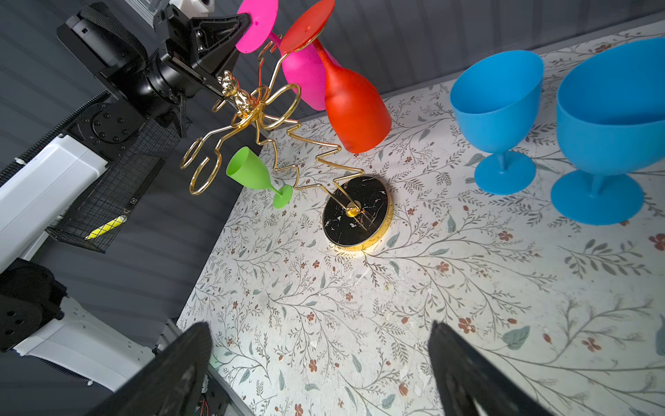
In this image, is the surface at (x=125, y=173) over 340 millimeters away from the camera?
yes
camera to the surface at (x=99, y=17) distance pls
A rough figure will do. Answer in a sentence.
The distance between the lens and the surface at (x=99, y=17) is 278 millimeters.
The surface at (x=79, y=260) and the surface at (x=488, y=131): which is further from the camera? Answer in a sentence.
Between the surface at (x=488, y=131) and the surface at (x=79, y=260), the one that lies farther from the camera is the surface at (x=79, y=260).
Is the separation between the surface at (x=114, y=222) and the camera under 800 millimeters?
yes
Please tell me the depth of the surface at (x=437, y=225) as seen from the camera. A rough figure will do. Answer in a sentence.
From where the picture was taken, the surface at (x=437, y=225) is about 383 millimeters away.
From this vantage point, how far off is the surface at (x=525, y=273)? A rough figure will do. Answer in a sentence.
The surface at (x=525, y=273) is at a depth of 292 millimeters.
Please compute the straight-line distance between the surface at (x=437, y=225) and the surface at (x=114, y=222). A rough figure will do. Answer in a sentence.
The surface at (x=437, y=225) and the surface at (x=114, y=222) are 685 millimeters apart.
